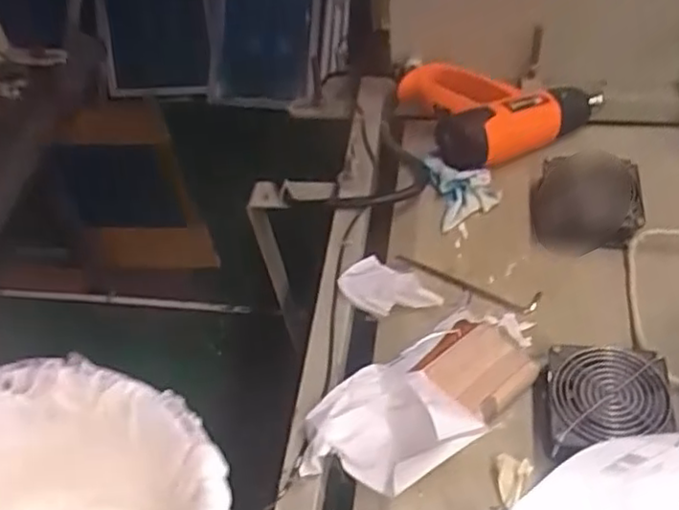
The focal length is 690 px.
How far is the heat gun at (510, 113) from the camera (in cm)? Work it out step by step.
Edges: (396, 88), (586, 124)
Actual size: about 27.7 cm
Size in the image = sqrt((586 - 396)^2 + (124 - 88)^2) = 193 px
Depth = focal length * actual size / size in the image = 690 * 27.7 / 193 = 99.0 cm
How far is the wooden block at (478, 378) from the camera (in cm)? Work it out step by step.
Edges: (444, 337), (515, 400)
Actual size: about 10.4 cm
Size in the image = sqrt((515 - 444)^2 + (400 - 337)^2) = 95 px
Depth = focal length * actual size / size in the image = 690 * 10.4 / 95 = 75.5 cm
